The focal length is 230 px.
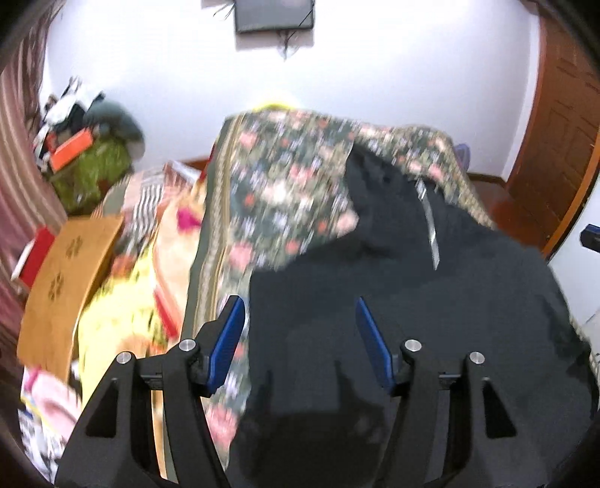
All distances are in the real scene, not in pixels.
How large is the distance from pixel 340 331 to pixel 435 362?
0.623 feet

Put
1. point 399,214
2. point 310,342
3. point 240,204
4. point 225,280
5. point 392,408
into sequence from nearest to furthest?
point 392,408 < point 310,342 < point 399,214 < point 225,280 < point 240,204

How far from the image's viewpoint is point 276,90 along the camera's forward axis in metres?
1.087

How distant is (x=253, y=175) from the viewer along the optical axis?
439 mm

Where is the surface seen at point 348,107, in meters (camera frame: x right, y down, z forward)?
(0.283, -0.796, 1.187)

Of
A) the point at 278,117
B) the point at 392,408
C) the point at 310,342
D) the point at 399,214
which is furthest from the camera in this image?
the point at 278,117

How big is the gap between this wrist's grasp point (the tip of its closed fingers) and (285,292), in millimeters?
171

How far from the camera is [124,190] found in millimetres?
707

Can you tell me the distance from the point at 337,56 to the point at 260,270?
1.246 meters

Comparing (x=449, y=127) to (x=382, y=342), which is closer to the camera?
(x=382, y=342)

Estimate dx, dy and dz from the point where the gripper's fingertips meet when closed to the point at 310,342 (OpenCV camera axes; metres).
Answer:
(0.011, 0.079, 0.114)

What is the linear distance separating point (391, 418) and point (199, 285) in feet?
1.082

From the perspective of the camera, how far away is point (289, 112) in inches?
23.27

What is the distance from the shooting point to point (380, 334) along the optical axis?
8.5 centimetres

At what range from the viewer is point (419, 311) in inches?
9.50

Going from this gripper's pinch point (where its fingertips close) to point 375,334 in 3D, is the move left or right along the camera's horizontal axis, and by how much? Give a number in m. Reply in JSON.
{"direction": "right", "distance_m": 0.031}

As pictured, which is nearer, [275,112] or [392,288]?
[392,288]

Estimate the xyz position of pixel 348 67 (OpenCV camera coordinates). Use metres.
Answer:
(0.264, -0.976, 0.997)

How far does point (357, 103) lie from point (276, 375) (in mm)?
1399

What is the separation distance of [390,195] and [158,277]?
0.405 meters

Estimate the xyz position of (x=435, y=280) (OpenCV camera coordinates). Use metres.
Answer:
(0.173, 0.050, 0.259)

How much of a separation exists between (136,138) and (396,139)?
1.474 m

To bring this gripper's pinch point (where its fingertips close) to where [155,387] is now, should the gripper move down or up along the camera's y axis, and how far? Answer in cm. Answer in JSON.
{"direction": "down", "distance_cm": 2.0}

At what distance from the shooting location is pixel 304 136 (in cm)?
54.1

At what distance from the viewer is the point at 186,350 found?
0.074m

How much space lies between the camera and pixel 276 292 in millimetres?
302

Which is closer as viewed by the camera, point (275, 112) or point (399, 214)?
point (399, 214)
